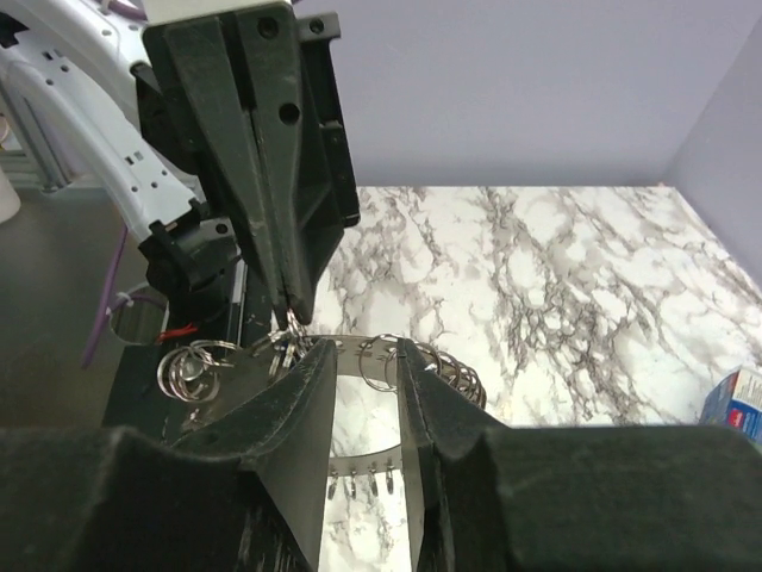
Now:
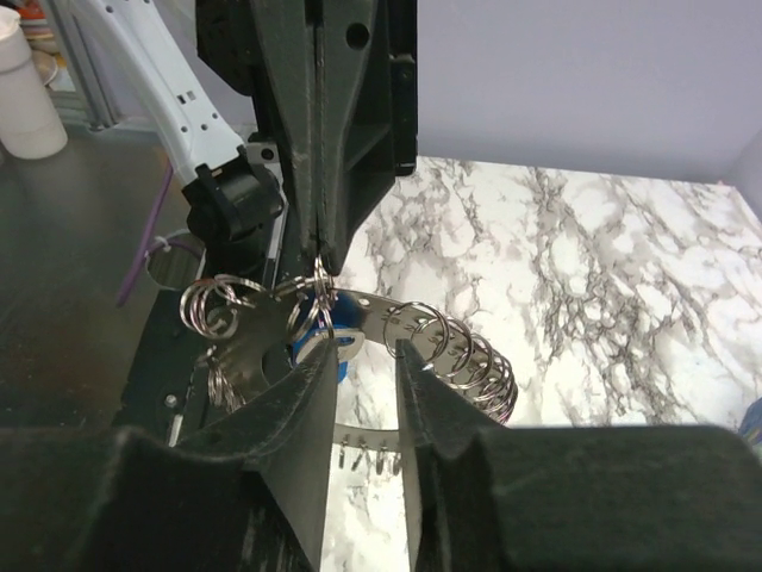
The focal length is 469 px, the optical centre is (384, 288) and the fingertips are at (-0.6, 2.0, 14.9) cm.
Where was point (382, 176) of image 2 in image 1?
[332, 230]
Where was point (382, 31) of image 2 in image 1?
[310, 105]
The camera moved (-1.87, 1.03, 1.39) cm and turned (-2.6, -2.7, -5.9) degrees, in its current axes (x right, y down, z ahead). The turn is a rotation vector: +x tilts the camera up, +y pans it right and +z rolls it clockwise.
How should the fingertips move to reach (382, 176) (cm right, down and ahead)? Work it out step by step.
Same point in image 1: (332, 230)
Lens distortion: small
Without the rotation = (332, 230) rotated by (2.6, 2.7, 5.9) degrees = (361, 205)
Disparity in y = 205 - 176 = 29 px
Pixels from centre = 205 - 288 = -83 px
Depth = (focal length × move down - pixels from centre × move ahead) / disparity = (469 × 1.03 - (-83) × 1.39) / 29 = (483.07 - (-115.37)) / 29 = 598.44 / 29 = 20.6 cm
Right of the camera = (x - centre x) × depth / focal length = (382 - 384) × 20.6 / 469 = -0.1 cm
Down from the camera = (y - centre y) × depth / focal length = (176 - 288) × 20.6 / 469 = -4.9 cm
Offset = (right, down, depth) - fingertips = (-0.1, -4.9, 20.6) - (-0.6, 2.0, 14.9) = (0.5, -6.9, 5.7) cm
Between the fingers? no
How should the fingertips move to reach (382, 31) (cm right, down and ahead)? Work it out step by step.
Same point in image 1: (310, 105)
Lens distortion: small
Without the rotation = (310, 105) rotated by (2.6, 2.7, 5.9) degrees = (352, 75)
Disparity in y = 75 - 31 = 44 px
Pixels from centre = 75 - 288 = -213 px
Depth = (focal length × move down - pixels from centre × move ahead) / disparity = (469 × 1.03 - (-213) × 1.39) / 44 = (483.07 - (-296.07)) / 44 = 779.14 / 44 = 17.7 cm
Right of the camera = (x - centre x) × depth / focal length = (382 - 384) × 17.7 / 469 = -0.1 cm
Down from the camera = (y - centre y) × depth / focal length = (31 - 288) × 17.7 / 469 = -9.7 cm
Offset = (right, down, depth) - fingertips = (-0.1, -9.7, 17.7) - (-0.6, 2.0, 14.9) = (0.5, -11.7, 2.8) cm
Between the fingers? no
